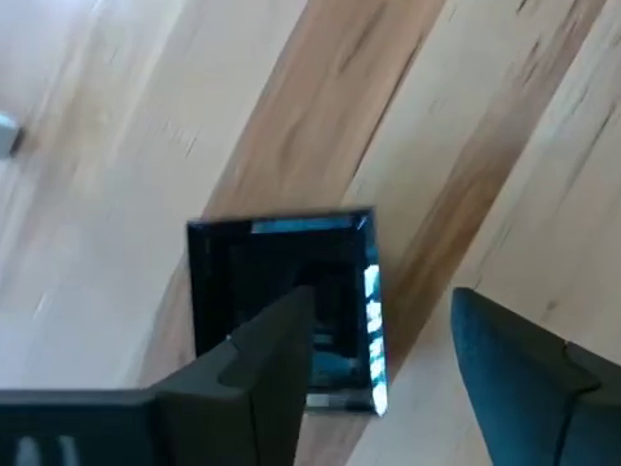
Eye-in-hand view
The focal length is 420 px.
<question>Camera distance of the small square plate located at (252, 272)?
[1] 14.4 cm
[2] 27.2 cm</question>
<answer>[1] 14.4 cm</answer>
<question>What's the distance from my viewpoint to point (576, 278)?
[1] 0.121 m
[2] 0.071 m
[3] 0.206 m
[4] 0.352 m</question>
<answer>[1] 0.121 m</answer>
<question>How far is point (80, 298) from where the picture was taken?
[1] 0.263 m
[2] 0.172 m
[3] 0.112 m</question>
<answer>[2] 0.172 m</answer>
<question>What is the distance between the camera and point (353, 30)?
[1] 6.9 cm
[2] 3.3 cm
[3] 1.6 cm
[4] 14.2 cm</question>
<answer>[4] 14.2 cm</answer>
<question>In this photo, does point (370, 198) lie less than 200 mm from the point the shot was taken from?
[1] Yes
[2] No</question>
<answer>[1] Yes</answer>
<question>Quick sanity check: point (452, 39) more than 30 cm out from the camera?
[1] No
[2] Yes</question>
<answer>[1] No</answer>
